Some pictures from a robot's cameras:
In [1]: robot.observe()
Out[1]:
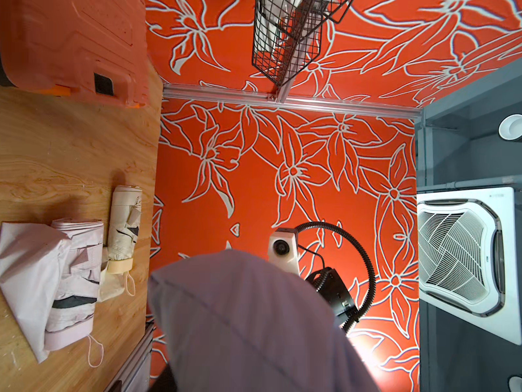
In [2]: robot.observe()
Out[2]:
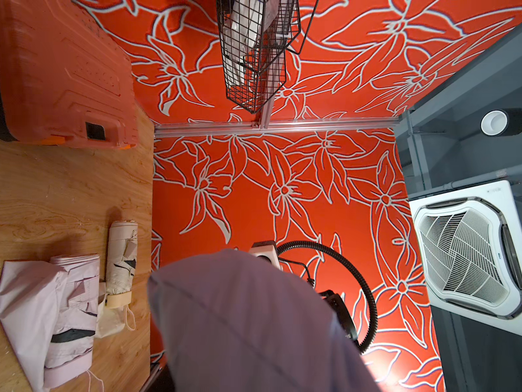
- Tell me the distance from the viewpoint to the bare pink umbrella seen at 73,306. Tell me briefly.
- Roughly 0.303 m.
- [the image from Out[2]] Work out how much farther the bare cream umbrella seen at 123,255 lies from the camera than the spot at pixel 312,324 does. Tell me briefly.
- Roughly 0.359 m farther from the camera.
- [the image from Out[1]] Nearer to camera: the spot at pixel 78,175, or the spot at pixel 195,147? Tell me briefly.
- Going with the spot at pixel 78,175.
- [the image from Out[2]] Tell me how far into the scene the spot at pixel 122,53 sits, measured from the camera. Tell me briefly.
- 0.433 m from the camera.
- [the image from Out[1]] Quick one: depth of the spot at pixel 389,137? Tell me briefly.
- About 0.841 m from the camera.
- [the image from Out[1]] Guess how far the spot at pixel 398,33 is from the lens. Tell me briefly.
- 0.498 m from the camera.
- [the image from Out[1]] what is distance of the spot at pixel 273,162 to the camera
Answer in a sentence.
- Its depth is about 0.790 m.
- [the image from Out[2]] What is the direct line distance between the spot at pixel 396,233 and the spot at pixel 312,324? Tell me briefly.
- Roughly 0.879 m.
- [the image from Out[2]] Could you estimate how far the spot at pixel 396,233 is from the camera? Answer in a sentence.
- It's 0.822 m away.
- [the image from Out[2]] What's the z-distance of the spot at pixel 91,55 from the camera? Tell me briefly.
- Maybe 0.337 m.
